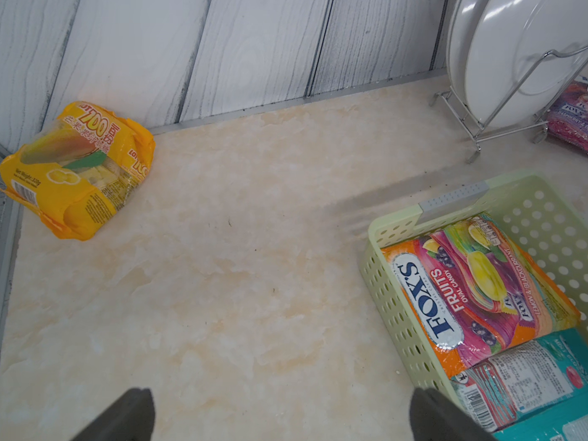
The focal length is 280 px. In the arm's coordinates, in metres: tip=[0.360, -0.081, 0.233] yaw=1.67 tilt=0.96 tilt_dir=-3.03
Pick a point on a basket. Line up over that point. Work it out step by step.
Basket: pixel (536, 216)
Where the gripper would land: (276, 397)
Error right in the picture ≈ 0.289 m
Error up in the picture ≈ 0.165 m
Picture right, in the arm's axes = (cos(yaw), sin(yaw)) = (cos(1.67), sin(1.67)) = (-0.099, 0.995)
Picture up, in the arm's axes = (-sin(yaw), cos(yaw)) = (-0.995, -0.099)
Move = error right × picture right + error up × picture up = 0.289 × (-0.099, 0.995) + 0.165 × (-0.995, -0.099) = (-0.193, 0.271) m
New position = tip + move = (0.360, -0.081) + (-0.193, 0.271) = (0.167, 0.190) m
Length of the move = √((-0.193)² + 0.271²) = 0.333 m
Lined up before the move (within 0.02 m)? 0.333 ≥ 0.02, so no
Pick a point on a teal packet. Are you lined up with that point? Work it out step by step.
Teal packet: pixel (533, 376)
Where the gripper would land: (276, 397)
Error right in the picture ≈ 0.245 m
Error up in the picture ≈ 0.017 m
Picture right, in the arm's axes = (cos(yaw), sin(yaw)) = (cos(1.67), sin(1.67)) = (-0.099, 0.995)
Picture up, in the arm's axes = (-sin(yaw), cos(yaw)) = (-0.995, -0.099)
Move = error right × picture right + error up × picture up = 0.245 × (-0.099, 0.995) + 0.017 × (-0.995, -0.099) = (-0.041, 0.242) m
New position = tip + move = (0.360, -0.081) + (-0.041, 0.242) = (0.319, 0.161) m
Length of the move = √((-0.041)² + 0.242²) = 0.245 m
Lined up (within 0.02 m)? 0.245 ≥ 0.02, so no
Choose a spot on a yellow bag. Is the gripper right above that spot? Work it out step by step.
Yellow bag: pixel (74, 174)
Where the gripper would land: (276, 397)
Error right in the picture ≈ -0.251 m
Error up in the picture ≈ 0.228 m
Picture right, in the arm's axes = (cos(yaw), sin(yaw)) = (cos(1.67), sin(1.67)) = (-0.099, 0.995)
Picture up, in the arm's axes = (-sin(yaw), cos(yaw)) = (-0.995, -0.099)
Move = error right × picture right + error up × picture up = -0.251 × (-0.099, 0.995) + 0.228 × (-0.995, -0.099) = (-0.202, -0.272) m
New position = tip + move = (0.360, -0.081) + (-0.202, -0.272) = (0.158, -0.353) m
Length of the move = √((-0.202)² + (-0.272)²) = 0.339 m
Lined up (within 0.02 m)? 0.339 ≥ 0.02, so no
